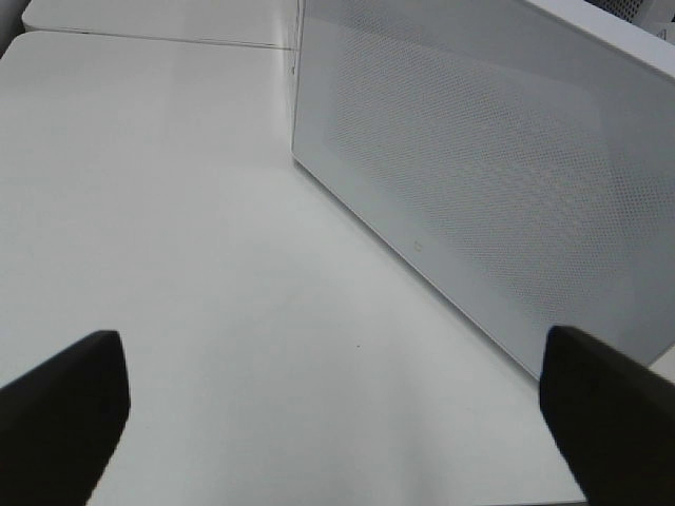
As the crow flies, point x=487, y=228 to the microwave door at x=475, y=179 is 1.5 inches.
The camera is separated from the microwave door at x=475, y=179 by 14.4 inches.
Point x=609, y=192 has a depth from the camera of 11.5 inches.
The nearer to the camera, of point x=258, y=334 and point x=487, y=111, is point x=487, y=111.
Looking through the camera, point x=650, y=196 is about 10.9 inches away.
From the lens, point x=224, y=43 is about 27.3 inches away.
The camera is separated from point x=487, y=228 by 14.8 inches.
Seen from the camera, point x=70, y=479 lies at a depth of 3.8 inches.
